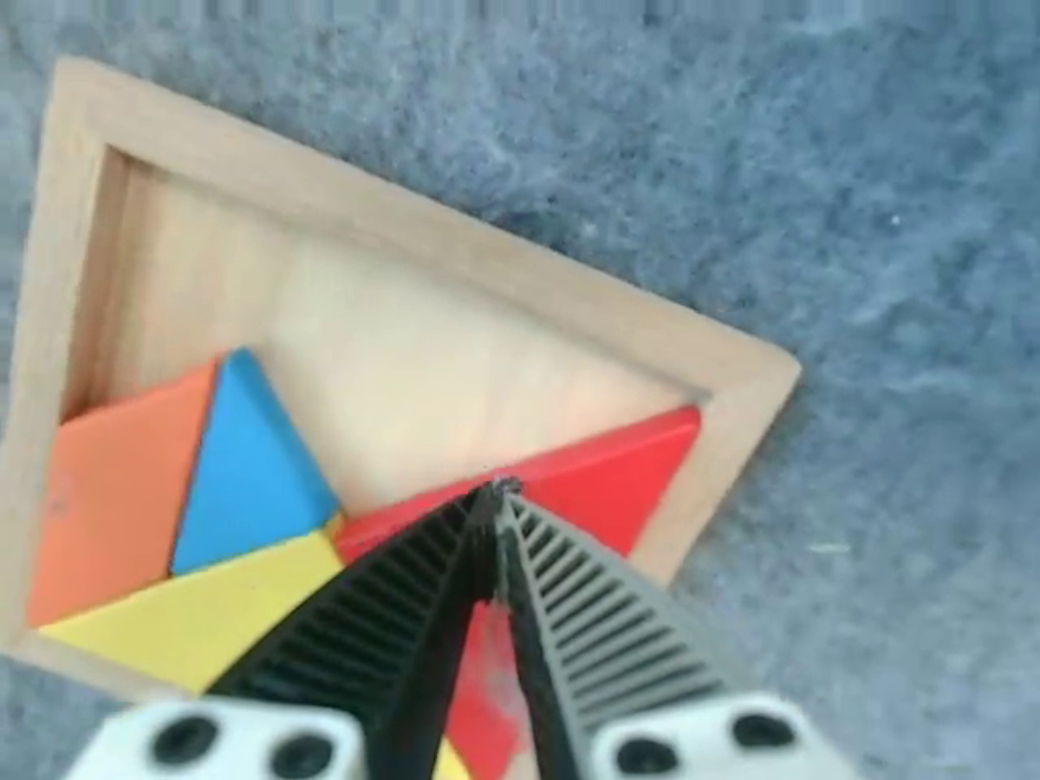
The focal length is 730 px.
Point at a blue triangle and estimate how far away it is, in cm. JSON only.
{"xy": [257, 494], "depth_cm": 12.9}
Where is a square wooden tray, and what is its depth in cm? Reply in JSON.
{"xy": [434, 350], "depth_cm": 12.4}
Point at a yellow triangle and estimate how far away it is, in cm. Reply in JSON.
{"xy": [182, 629], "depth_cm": 14.3}
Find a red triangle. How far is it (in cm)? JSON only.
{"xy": [605, 483], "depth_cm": 12.4}
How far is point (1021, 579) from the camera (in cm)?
13.5
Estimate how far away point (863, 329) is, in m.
0.119
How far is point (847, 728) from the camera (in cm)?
15.3
